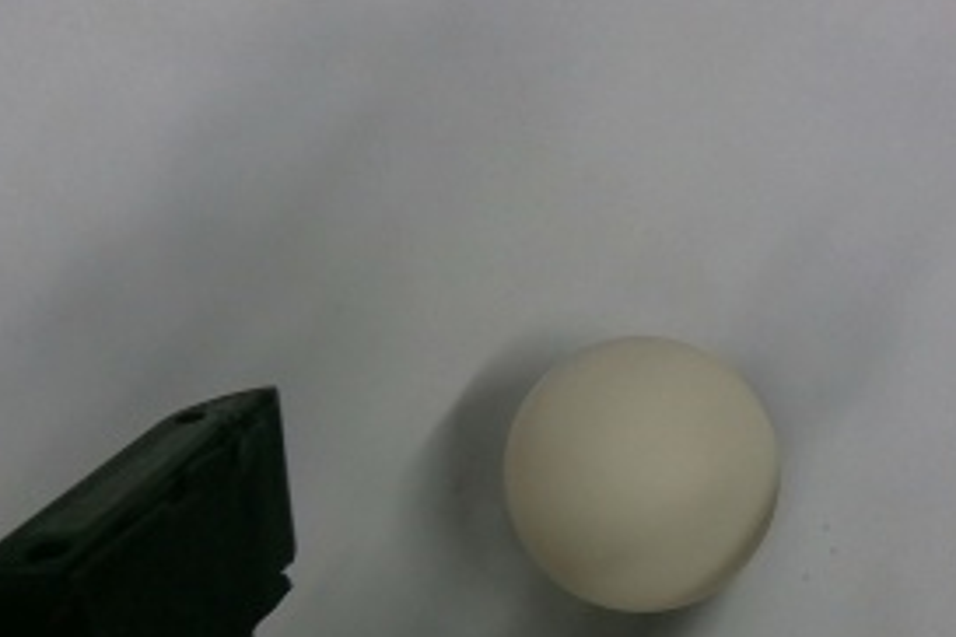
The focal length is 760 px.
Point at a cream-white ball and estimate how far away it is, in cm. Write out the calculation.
Pixel: (642, 460)
Opposite edges: (506, 474), (779, 474)
Size in the image = 779 - 506 = 273 px
True size ≈ 3.7 cm
Distance = focal length × true size / size in the image = 760 × 3.7 / 273 = 10.3 cm
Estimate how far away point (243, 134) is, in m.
0.132
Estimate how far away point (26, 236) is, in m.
0.128
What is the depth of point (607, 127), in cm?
13.7
